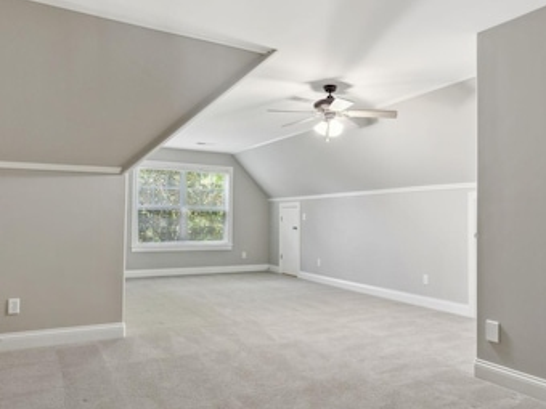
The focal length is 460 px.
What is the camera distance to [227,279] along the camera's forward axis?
334 inches

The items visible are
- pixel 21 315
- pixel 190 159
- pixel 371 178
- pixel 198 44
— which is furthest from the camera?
pixel 190 159

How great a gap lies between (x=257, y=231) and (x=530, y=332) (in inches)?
286

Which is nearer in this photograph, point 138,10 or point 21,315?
point 138,10

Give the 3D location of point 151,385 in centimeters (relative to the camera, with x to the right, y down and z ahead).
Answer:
(-82, 124, 310)

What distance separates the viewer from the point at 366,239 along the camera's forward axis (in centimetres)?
725

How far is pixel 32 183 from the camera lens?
4057mm

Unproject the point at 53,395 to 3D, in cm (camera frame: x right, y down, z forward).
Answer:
(-139, 122, 292)

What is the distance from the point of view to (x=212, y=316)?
534 centimetres

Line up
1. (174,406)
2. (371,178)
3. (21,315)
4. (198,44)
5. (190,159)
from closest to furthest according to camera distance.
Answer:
1. (174,406)
2. (198,44)
3. (21,315)
4. (371,178)
5. (190,159)

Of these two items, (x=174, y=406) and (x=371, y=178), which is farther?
(x=371, y=178)

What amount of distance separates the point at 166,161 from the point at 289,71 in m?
5.32

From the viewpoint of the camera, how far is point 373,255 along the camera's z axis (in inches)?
279

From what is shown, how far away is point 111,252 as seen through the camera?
14.3 feet

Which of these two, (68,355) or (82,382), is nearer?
(82,382)

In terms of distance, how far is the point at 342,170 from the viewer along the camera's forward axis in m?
7.20

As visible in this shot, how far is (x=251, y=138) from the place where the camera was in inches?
300

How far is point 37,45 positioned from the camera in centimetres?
302

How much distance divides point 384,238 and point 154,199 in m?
4.54

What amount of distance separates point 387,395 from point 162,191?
6922 mm

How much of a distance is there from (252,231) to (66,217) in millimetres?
5868

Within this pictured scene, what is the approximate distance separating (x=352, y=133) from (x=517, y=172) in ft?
10.8

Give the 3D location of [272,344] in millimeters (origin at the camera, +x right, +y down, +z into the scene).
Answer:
(-3, 1290, 4177)
